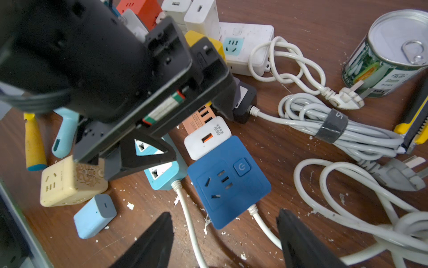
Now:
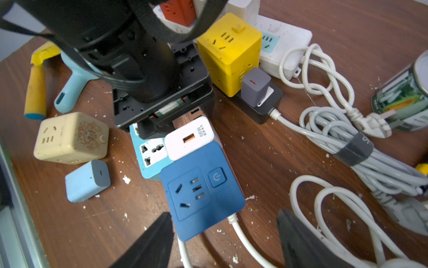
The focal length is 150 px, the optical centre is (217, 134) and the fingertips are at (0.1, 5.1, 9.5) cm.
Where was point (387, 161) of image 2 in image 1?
[362, 131]
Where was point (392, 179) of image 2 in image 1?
[370, 146]
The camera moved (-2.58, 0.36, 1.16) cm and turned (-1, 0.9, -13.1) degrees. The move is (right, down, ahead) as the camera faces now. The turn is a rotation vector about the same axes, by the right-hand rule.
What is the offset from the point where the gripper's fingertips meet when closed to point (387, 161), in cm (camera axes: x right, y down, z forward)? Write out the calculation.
In image 1: (362, 131)
Lens distortion: small
With the camera's turn undone = (362, 131) rotated by (1, -0.9, 13.1) degrees = (355, 161)
Disparity in x = 355 - 387 = -32 px
Pixels from centre = 355 - 217 = 138 px
Depth = (focal length · move right - pixels from centre · move ahead) / disparity = (150 · (-2.58) - 138 · 1.16) / (-32) = (-387 - 160.08) / (-32) = -547.08 / (-32) = 17.1 cm
Right of the camera ≈ 19.5 cm
Down from the camera ≈ 2.9 cm
Offset = (right, down, depth) - fingertips = (19.5, 2.9, 17.1) - (0.1, 5.1, 9.5) = (19.4, -2.2, 7.6) cm
Between the fingers? no
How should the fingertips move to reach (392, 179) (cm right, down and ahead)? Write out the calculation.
In image 1: (370, 146)
Lens distortion: small
With the camera's turn undone = (370, 146) rotated by (1, -0.9, 13.1) degrees = (359, 177)
Disparity in x = 359 - 392 = -33 px
Pixels from centre = 359 - 217 = 142 px
Depth = (focal length · move right - pixels from centre · move ahead) / disparity = (150 · (-2.58) - 142 · 1.16) / (-33) = (-387 - 164.72) / (-33) = -551.72 / (-33) = 16.7 cm
Right of the camera ≈ 19.5 cm
Down from the camera ≈ 4.6 cm
Offset = (right, down, depth) - fingertips = (19.5, 4.6, 16.7) - (0.1, 5.1, 9.5) = (19.4, -0.5, 7.2) cm
Between the fingers? no
